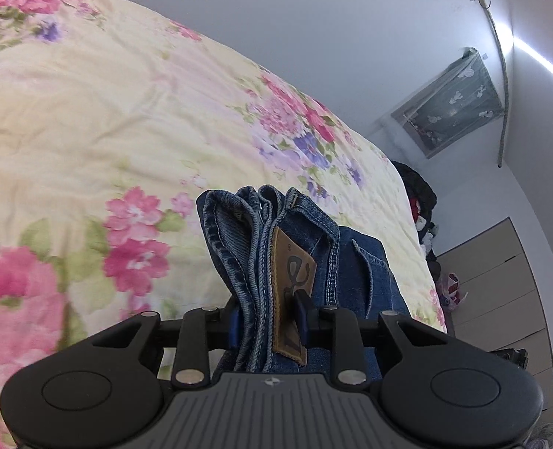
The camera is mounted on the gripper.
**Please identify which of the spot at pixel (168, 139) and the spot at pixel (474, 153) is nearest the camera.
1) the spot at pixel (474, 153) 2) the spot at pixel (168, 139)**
2

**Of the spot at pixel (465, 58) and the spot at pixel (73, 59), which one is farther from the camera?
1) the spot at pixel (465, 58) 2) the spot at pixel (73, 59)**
1

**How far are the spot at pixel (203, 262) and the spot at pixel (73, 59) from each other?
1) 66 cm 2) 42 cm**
2

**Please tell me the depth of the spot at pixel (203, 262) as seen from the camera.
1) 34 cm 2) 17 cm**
1

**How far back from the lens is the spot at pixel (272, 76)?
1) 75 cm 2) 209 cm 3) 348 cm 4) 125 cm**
1

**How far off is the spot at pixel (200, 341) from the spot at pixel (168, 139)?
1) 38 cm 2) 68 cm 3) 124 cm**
1

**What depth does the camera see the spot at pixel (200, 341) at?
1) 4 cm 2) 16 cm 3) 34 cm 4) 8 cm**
4

